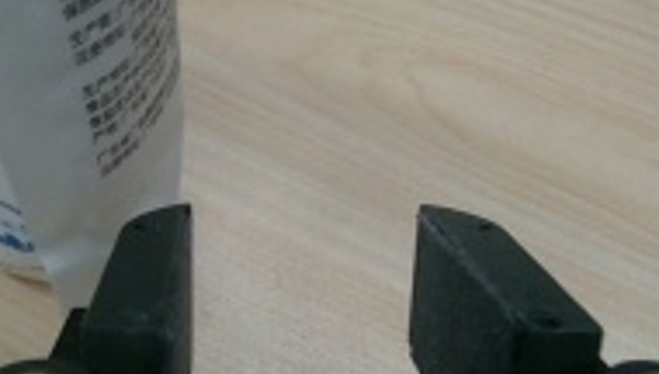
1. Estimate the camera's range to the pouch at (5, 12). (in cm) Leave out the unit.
8.4
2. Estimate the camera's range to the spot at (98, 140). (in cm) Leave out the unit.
10.8
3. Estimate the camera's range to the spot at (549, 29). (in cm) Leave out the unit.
23.2
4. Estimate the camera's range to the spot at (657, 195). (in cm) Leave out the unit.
19.6
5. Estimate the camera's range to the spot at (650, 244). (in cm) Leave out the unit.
18.6
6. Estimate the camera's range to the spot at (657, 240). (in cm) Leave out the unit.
18.8
